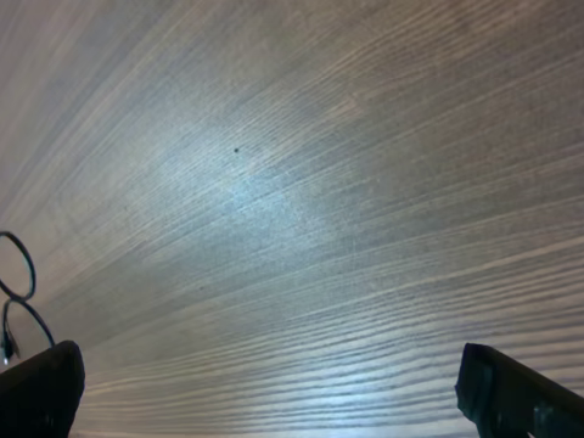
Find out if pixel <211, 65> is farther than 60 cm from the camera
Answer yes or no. No
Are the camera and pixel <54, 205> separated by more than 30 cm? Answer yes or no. Yes
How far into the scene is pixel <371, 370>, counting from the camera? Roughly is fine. Approximately 30 cm
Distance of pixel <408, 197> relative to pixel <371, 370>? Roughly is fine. Approximately 14 cm
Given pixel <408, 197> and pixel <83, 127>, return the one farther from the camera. Pixel <83, 127>
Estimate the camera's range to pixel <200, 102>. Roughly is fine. Approximately 32 cm
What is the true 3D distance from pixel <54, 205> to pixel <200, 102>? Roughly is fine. Approximately 27 cm
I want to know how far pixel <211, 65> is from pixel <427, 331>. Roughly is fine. Approximately 25 cm
